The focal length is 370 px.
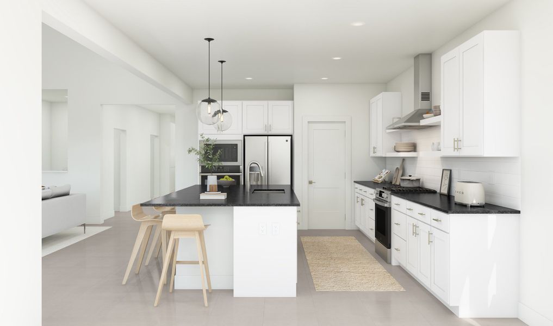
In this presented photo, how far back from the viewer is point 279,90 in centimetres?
768

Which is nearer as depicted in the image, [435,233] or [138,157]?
[435,233]

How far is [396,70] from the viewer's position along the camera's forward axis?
5.99m

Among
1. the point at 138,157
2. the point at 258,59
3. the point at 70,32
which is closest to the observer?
the point at 70,32

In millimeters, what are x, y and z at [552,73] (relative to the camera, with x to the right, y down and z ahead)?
(2089, -676, 2818)

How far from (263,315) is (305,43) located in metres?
3.19

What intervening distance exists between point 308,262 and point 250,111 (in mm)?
3356

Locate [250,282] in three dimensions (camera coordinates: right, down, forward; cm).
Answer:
(-26, 118, 367)

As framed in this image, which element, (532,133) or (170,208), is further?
(170,208)

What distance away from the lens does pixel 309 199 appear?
710 cm

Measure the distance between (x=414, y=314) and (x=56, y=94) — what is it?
8.70m

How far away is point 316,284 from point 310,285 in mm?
70

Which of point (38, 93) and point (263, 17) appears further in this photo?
point (263, 17)

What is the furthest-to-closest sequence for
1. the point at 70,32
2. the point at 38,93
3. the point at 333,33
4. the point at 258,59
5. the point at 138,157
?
the point at 138,157 > the point at 258,59 > the point at 333,33 > the point at 70,32 > the point at 38,93

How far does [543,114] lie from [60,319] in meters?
4.26

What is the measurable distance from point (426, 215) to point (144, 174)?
8.81 m

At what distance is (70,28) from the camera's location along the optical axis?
316cm

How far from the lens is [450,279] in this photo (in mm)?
3160

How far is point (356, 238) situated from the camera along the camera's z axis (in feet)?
20.5

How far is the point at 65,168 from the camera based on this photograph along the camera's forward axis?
9922mm

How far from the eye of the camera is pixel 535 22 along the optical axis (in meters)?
3.02

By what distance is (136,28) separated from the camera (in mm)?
4098

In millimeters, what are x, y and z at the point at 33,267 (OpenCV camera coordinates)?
(-1712, 733, 2625)
